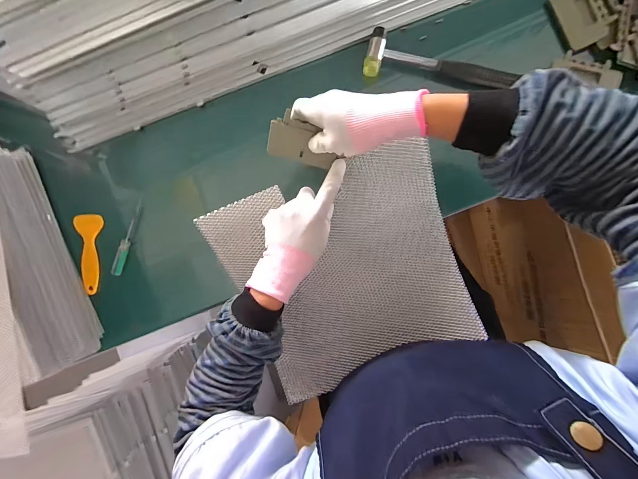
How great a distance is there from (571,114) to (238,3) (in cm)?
41.0

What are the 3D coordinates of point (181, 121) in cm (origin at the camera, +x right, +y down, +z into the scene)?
(-21.6, -18.6, 44.6)

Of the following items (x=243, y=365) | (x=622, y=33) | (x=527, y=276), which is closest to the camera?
(x=243, y=365)

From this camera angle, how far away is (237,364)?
1.070 feet

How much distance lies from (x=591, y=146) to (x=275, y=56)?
0.403 m

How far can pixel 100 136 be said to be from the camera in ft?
1.501

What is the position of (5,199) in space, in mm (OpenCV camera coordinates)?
(-440, -56, 399)

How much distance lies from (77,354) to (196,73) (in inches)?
17.71

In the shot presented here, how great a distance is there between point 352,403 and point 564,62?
0.518 meters

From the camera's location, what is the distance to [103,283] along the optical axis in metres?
0.467

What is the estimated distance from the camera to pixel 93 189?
1.835 ft

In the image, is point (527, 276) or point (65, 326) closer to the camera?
point (65, 326)

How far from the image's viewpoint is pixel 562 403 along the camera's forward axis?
0.645 ft

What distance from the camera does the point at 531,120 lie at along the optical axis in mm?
223

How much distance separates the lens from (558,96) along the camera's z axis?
8.73 inches

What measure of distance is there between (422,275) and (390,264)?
0.052 meters

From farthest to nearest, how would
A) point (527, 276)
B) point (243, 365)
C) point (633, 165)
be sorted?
1. point (527, 276)
2. point (243, 365)
3. point (633, 165)

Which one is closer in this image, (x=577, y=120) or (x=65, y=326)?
(x=577, y=120)

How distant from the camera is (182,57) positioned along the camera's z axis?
16.54 inches

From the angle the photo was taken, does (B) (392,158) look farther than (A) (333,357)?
No

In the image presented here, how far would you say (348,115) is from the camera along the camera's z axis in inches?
10.83

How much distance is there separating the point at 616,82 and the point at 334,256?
445 millimetres

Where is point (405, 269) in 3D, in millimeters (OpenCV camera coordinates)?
(134, 47, 431)
